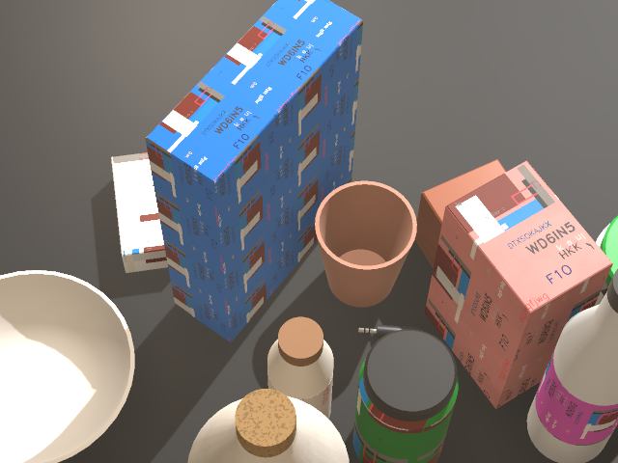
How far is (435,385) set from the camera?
2.795 feet

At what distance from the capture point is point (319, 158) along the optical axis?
0.944m

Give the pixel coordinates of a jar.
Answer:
(405, 398)

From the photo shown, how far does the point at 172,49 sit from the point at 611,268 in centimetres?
44.6

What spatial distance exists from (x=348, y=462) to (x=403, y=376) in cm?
14.5

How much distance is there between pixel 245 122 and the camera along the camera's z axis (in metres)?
0.824

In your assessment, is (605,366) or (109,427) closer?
(605,366)

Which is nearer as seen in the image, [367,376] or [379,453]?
[367,376]

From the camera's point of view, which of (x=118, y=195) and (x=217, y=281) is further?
(x=118, y=195)

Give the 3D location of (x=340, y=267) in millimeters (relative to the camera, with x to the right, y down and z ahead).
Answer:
(23, 26, 956)

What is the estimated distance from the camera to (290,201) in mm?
941

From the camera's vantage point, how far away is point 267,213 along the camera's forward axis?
36.06 inches

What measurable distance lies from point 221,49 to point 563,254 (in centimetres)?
40.7

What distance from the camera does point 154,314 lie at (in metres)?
1.019

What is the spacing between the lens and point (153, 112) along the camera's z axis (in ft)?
3.640

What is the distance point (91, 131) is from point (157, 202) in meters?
0.237

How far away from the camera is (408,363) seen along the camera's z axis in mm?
859

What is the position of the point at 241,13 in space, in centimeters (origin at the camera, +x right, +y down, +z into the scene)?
(-5.9, -19.0, 116.1)
